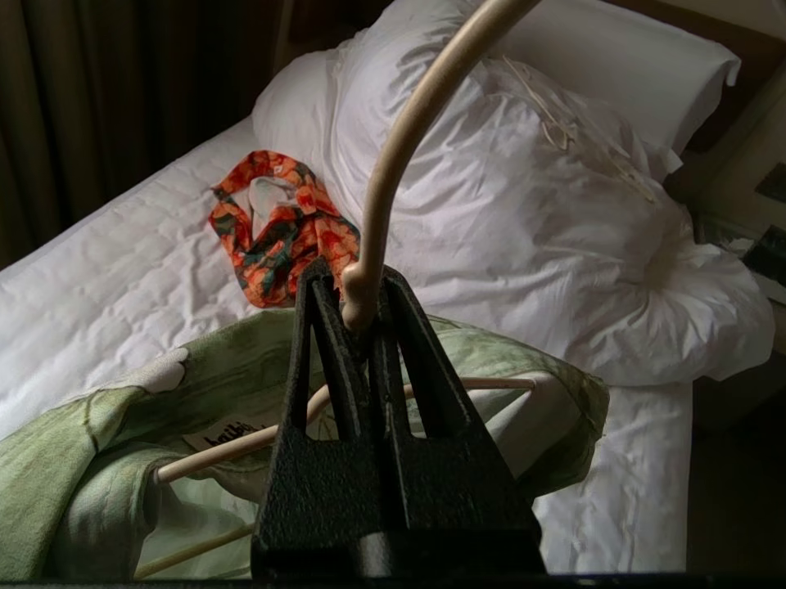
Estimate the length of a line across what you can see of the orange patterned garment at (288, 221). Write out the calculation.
Actual size ~ 22.7 cm
Edges: (226, 252), (331, 201)
Size in pixels = sqrt((331 - 226)**2 + (252 - 201)**2) = 117 px
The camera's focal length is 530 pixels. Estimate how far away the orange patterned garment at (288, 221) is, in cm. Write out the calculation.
Depth = focal length * actual size / size in pixels = 530 * 22.7 / 117 = 102.8 cm
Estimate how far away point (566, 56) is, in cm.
117.0
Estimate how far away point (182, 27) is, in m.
1.777
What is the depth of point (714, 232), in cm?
145.6
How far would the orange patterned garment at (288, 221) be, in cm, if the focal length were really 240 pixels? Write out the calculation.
Depth = focal length * actual size / size in pixels = 240 * 22.7 / 117 = 46.6 cm
